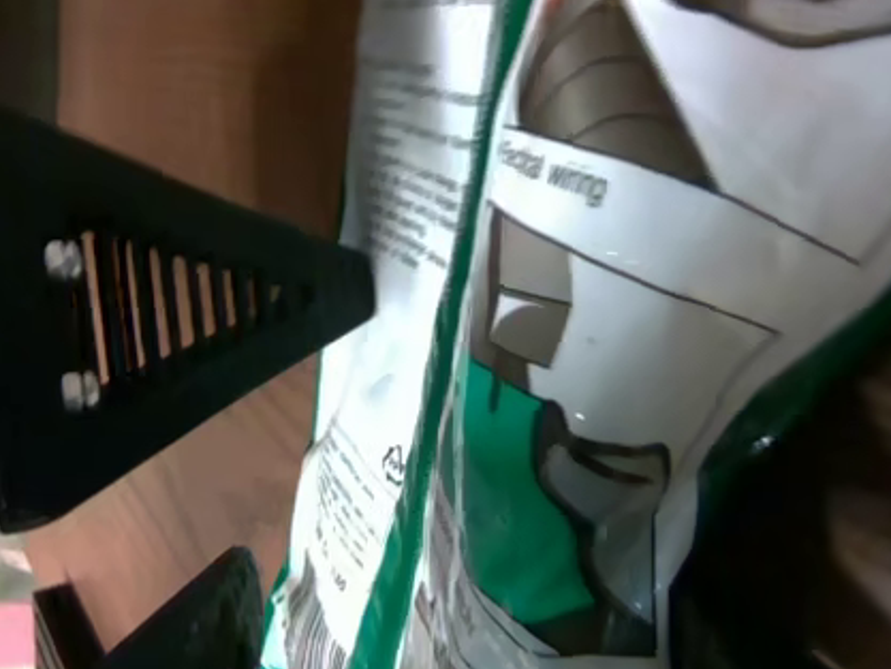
In a camera coordinate system whose z axis points into the scene, would the package near (x=684, y=159) sit at a lower z than the barcode near (x=315, y=650)?
a. yes
b. no
a. yes
Seen from the reverse side of a transparent slide of this photo, which side of the package near (x=684, y=159) is the barcode near (x=315, y=650) on: right or left?
a. right
b. left
a. right
If a cursor that belongs on the barcode near (x=315, y=650) sat on the package near (x=684, y=159) instead, which way would it be off, right or left?
a. right
b. left
a. right
